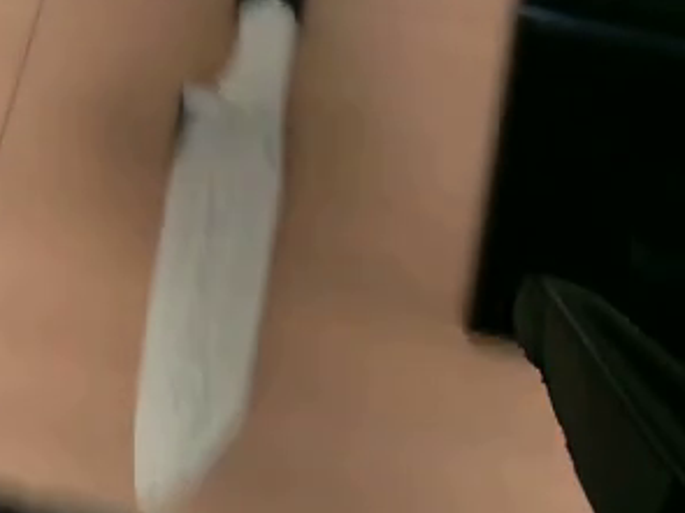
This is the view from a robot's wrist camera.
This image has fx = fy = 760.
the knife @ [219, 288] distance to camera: 28 cm.
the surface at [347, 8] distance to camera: 33 cm.
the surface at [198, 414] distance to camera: 27 cm.
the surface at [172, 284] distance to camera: 27 cm.
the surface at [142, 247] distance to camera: 28 cm.
